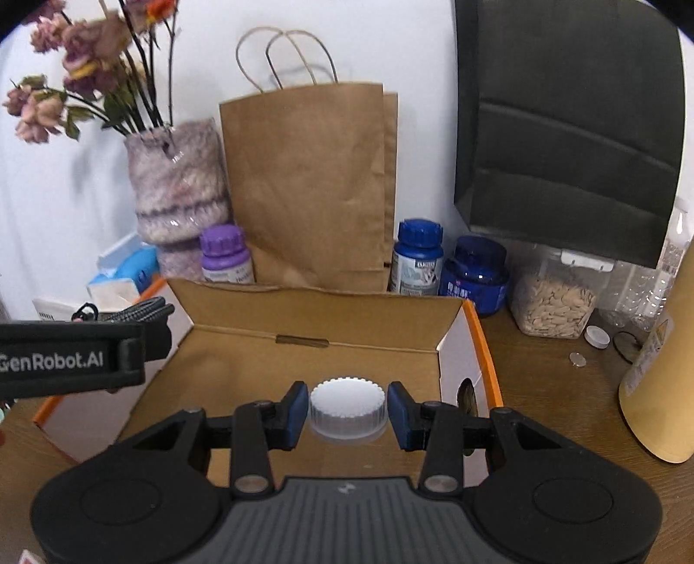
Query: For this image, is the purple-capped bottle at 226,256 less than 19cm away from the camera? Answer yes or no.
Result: no
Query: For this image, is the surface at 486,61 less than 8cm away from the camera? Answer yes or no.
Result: no
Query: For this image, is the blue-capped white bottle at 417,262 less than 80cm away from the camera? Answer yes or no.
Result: yes
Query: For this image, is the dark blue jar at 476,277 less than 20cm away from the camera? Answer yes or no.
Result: no
